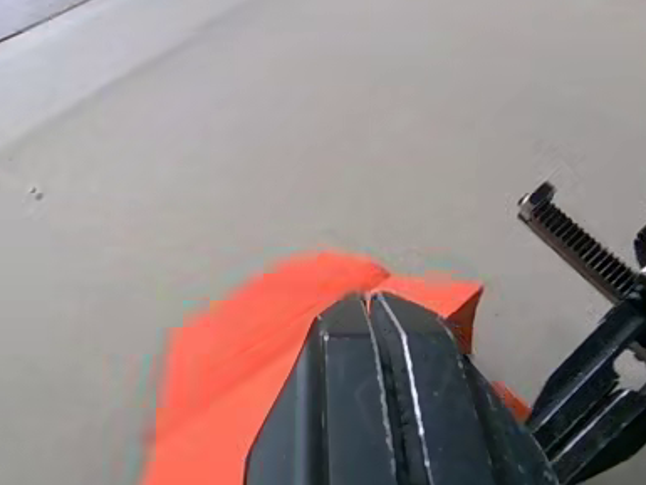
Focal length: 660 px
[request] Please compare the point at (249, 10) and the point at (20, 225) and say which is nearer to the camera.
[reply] the point at (20, 225)
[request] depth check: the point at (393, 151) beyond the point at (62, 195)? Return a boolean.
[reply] true
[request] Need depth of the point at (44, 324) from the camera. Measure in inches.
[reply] around 7.8 inches
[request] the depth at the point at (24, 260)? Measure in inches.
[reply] around 8.4 inches
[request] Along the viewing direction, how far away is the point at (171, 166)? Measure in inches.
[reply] around 10.3 inches
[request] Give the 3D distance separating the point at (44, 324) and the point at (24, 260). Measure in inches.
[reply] around 1.1 inches
